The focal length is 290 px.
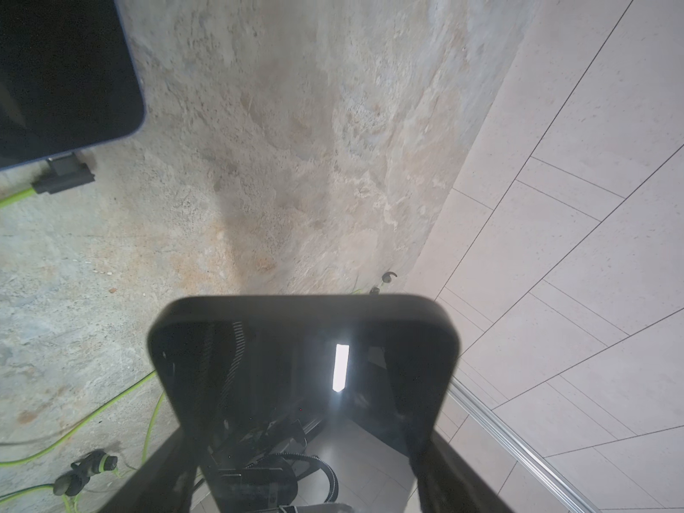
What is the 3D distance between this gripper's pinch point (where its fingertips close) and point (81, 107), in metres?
0.132

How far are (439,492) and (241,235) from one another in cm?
17.1

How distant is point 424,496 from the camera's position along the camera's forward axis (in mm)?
81

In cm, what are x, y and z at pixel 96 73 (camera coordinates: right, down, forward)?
(-8.5, -6.0, 9.2)

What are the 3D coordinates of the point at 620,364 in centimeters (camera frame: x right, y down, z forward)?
(42.6, 15.7, 49.8)

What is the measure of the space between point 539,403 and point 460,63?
0.643m

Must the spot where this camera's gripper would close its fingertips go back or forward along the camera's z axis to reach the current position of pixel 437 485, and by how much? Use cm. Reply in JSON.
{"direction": "back", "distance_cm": 1.9}

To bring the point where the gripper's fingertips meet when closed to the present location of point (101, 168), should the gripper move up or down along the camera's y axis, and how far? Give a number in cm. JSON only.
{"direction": "up", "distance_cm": 9.0}

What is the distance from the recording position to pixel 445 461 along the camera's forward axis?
7.4 centimetres

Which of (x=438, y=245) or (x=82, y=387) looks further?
(x=438, y=245)

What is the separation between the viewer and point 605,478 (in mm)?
604

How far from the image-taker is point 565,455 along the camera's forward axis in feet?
2.120

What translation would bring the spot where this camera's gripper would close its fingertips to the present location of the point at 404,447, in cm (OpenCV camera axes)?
(3.2, 0.4, 0.2)

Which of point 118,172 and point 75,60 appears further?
point 118,172

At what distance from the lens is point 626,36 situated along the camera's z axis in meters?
0.363

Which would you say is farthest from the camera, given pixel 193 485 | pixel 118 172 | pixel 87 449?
pixel 87 449

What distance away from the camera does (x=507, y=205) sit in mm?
509

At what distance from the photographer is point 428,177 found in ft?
1.313

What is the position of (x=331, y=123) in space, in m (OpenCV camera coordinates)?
(-0.009, -0.085, 0.202)

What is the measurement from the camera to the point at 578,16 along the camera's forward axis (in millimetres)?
373

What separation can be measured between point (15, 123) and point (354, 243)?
0.291 meters

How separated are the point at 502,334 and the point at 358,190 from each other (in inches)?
19.86

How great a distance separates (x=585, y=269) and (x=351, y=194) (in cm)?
41.0

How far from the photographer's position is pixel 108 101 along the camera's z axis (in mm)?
98

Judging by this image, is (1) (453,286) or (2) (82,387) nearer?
(2) (82,387)

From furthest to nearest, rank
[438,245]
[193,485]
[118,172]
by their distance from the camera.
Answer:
[438,245], [118,172], [193,485]

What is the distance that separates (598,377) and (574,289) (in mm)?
159
